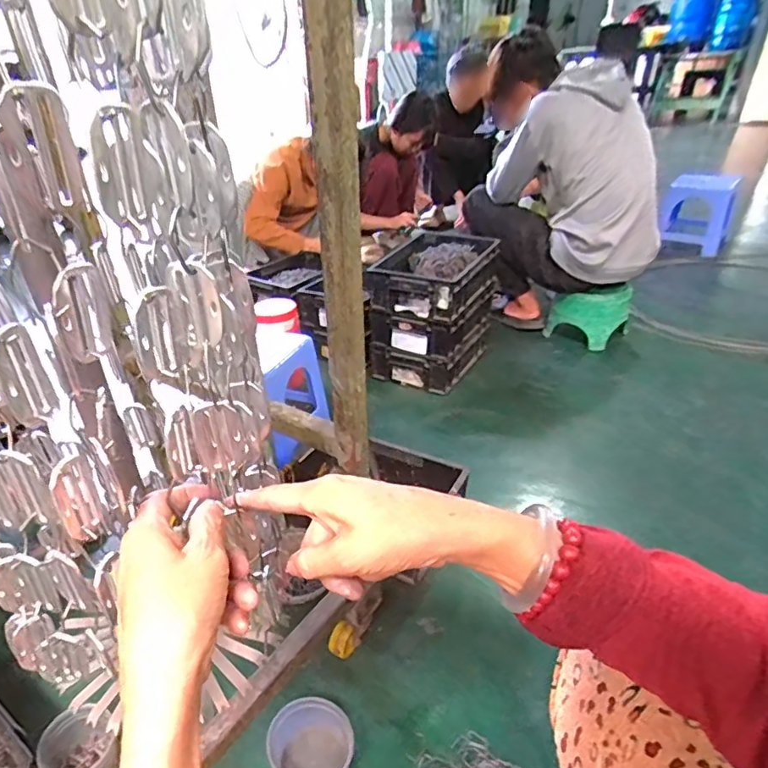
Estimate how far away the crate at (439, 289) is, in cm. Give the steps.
Opposite edges: (364, 277), (496, 277)
True size ≈ 36.2 cm
Apparent size = 496 − 364 = 132 px
Focal length ≈ 530 px
Depth = focal length × true size ÷ apparent size = 530 × 36.2 ÷ 132 = 145.3 cm
